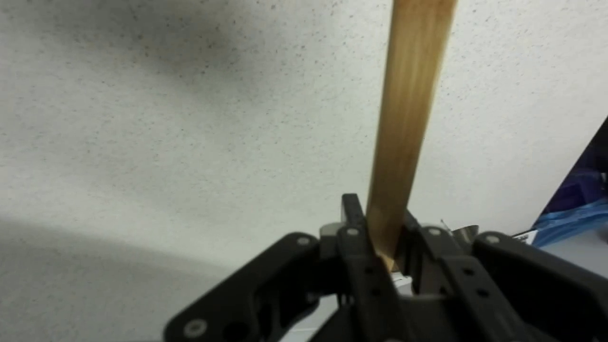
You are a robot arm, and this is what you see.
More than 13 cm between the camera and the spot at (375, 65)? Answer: yes
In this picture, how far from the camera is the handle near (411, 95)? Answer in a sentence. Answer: The camera is 9.7 cm from the handle near (411, 95).
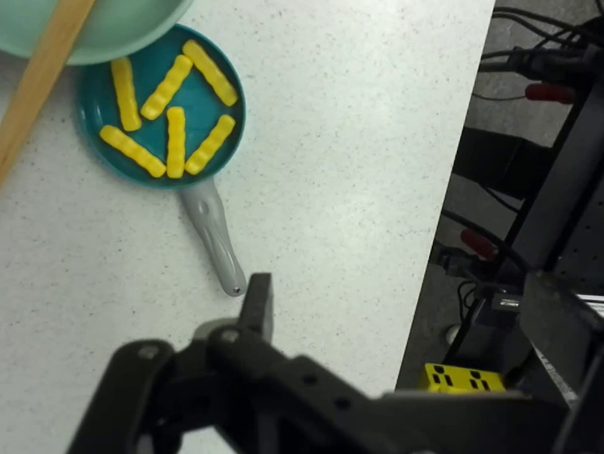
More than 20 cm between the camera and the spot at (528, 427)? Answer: no
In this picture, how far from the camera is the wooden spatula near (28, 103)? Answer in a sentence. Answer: The camera is 25.1 cm from the wooden spatula near (28, 103).
